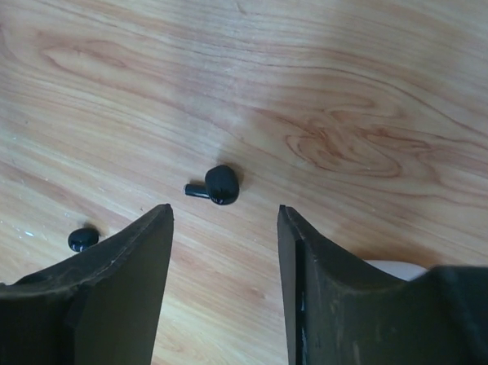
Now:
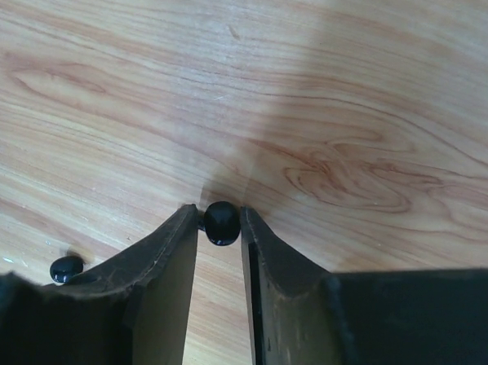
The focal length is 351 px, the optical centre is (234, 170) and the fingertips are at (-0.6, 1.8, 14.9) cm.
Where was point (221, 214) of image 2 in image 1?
[221, 180]
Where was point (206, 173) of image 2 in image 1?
[214, 142]
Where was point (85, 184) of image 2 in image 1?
[103, 156]
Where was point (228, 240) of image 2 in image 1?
[229, 200]
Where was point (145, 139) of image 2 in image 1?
[159, 111]
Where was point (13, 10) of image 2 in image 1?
out of view
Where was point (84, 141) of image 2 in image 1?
[104, 114]
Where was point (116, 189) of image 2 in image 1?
[131, 160]
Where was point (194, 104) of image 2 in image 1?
[205, 76]
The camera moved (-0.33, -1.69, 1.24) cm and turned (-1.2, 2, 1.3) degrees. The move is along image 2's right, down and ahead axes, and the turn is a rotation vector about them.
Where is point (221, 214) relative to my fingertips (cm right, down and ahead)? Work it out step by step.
In image 1: (221, 180)
Lens distortion: small
With the camera's turn undone = (221, 180) rotated by (1.2, -2, -1.3) degrees = (209, 173)
Shift in y = 173 - 214 = -41 px
Pixels from centre = 173 - 170 = 3 px
Depth = (focal length · move down - pixels from centre · move ahead) / shift = (351 · (-1.69) - 3 · 1.24) / (-41) = (-593.19 - 3.72) / (-41) = -596.91 / (-41) = 14.6 cm
Right of the camera = (x - centre x) · depth / focal length = (221 - 234) · 14.6 / 351 = -0.5 cm
Down from the camera = (y - centre y) · depth / focal length = (214 - 170) · 14.6 / 351 = 1.8 cm
From the fingertips = (right, down, depth) - fingertips = (-0.5, 1.8, 14.6) - (-0.6, 1.8, 14.9) = (0.1, 0.0, -0.3) cm
Between the fingers? yes
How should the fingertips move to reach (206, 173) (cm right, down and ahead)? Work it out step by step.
In image 1: (214, 142)
Lens distortion: small
With the camera's turn undone = (214, 142) rotated by (1.2, -2, -1.3) degrees = (201, 135)
Shift in y = 135 - 173 = -38 px
Pixels from centre = 135 - 170 = -35 px
Depth = (focal length · move down - pixels from centre · move ahead) / shift = (351 · (-1.69) - (-35) · 1.24) / (-38) = (-593.19 - (-43.4)) / (-38) = -549.79 / (-38) = 14.5 cm
Right of the camera = (x - centre x) · depth / focal length = (206 - 234) · 14.5 / 351 = -1.2 cm
Down from the camera = (y - centre y) · depth / focal length = (173 - 170) · 14.5 / 351 = 0.1 cm
From the fingertips = (right, down, depth) - fingertips = (-1.2, 0.1, 14.5) - (-0.6, 1.8, 14.9) = (-0.6, -1.7, -0.4) cm
Between the fingers? maybe
